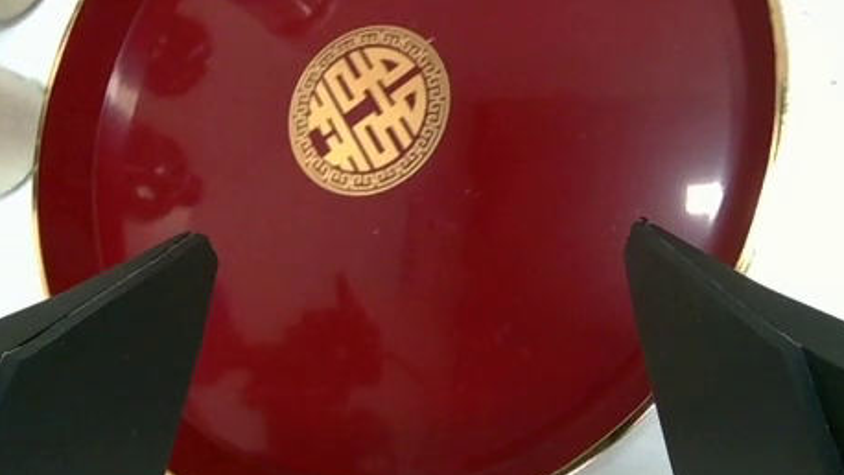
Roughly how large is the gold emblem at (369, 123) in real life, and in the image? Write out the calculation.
True size ≈ 6.9 cm
Opposite edges: (369, 28), (369, 194)
Apparent size = 194 - 28 = 166 px
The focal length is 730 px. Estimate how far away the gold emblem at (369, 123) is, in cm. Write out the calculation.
Distance = focal length × true size / apparent size = 730 × 6.9 / 166 = 30.3 cm
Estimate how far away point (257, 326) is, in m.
0.282
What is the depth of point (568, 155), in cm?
25.4
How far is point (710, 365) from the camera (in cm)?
10.2
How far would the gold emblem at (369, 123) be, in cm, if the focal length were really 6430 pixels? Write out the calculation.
Distance = focal length × true size / apparent size = 6430 × 6.9 / 166 = 267.3 cm
